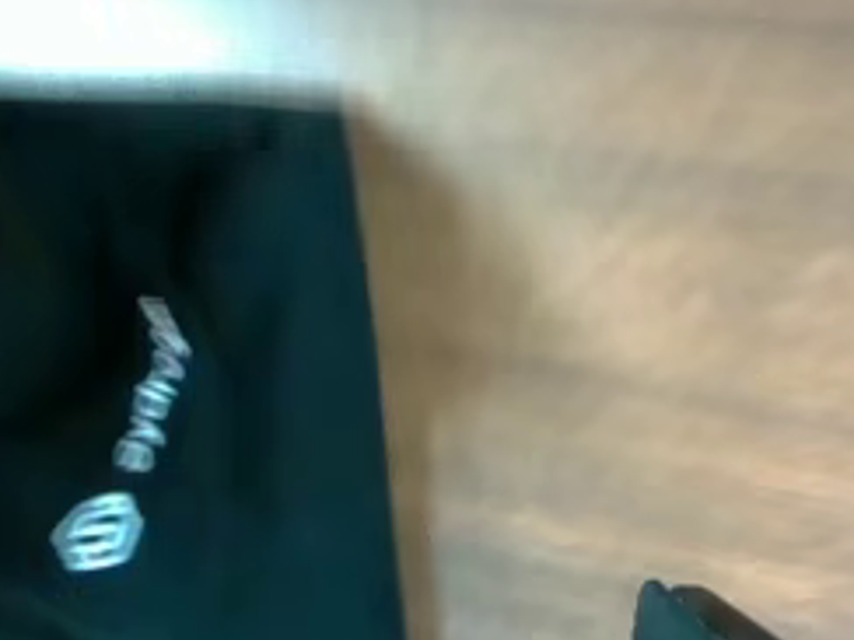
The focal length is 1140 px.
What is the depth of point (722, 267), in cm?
30.6
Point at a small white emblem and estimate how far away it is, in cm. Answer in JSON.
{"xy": [96, 533], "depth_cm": 34.3}
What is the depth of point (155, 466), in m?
0.34
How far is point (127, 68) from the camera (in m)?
0.38
